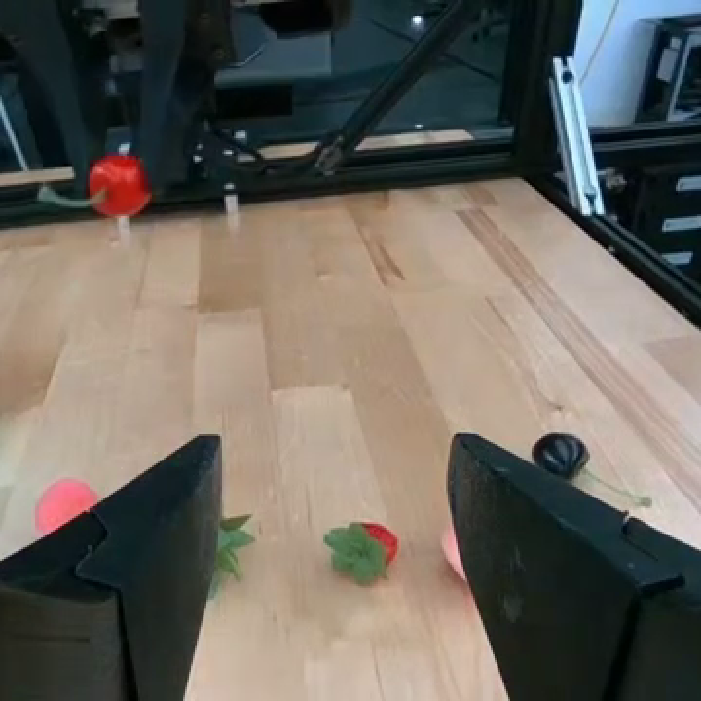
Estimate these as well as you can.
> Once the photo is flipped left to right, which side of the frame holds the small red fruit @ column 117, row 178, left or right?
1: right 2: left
1
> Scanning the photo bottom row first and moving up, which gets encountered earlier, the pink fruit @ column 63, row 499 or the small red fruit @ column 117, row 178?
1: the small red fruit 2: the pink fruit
2
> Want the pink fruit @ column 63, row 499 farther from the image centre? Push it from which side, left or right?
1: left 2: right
2
